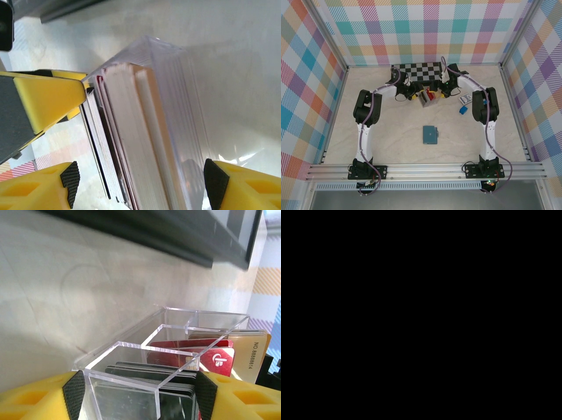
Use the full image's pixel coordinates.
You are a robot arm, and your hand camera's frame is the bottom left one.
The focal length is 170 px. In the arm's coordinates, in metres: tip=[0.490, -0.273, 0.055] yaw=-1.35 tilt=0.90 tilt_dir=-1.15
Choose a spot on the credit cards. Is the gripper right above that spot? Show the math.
Credit cards: pixel (214, 359)
Where the gripper would land: (139, 380)
Offset right in the image ≈ 0.047 m
Offset up in the image ≈ 0.000 m
Image right, in the arm's axes = (cos(yaw), sin(yaw)) = (cos(-1.35), sin(-1.35)) = (0.219, -0.976)
Image up, in the arm's axes = (-sin(yaw), cos(yaw)) = (0.976, 0.219)
Move = offset right × image right + offset up × image up = 0.047 × (0.219, -0.976) + 0.000 × (0.976, 0.219) = (0.010, -0.046) m
New position = tip + move = (0.490, -0.273) + (0.010, -0.046) = (0.500, -0.319) m
Distance to move = √(0.010² + (-0.046)²) = 0.047 m
Lined up (within 0.02 m)? 0.047 ≥ 0.02, so no
